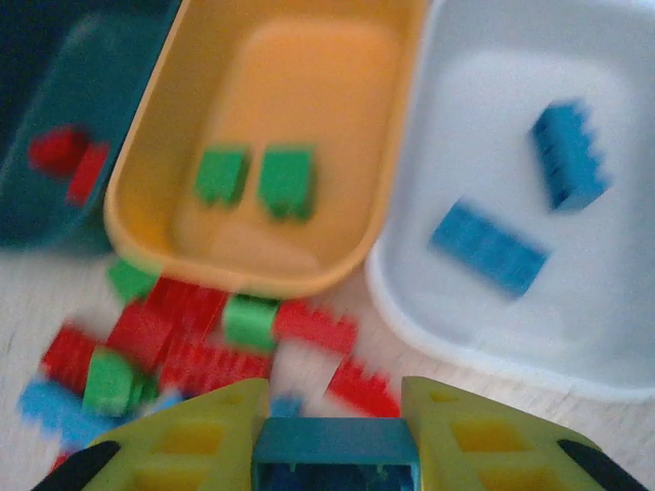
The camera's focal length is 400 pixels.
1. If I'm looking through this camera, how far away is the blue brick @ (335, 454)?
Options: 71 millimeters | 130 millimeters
71 millimeters
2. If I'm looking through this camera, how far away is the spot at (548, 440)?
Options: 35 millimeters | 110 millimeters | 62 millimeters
62 millimeters
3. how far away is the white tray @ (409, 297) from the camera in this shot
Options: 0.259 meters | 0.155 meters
0.259 meters
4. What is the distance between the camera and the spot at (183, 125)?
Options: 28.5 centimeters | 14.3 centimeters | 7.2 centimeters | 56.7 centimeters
28.5 centimeters
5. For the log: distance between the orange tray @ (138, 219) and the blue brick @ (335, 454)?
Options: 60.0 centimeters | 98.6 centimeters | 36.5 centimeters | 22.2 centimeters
22.2 centimeters
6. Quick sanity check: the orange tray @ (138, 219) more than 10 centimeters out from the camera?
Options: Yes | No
Yes
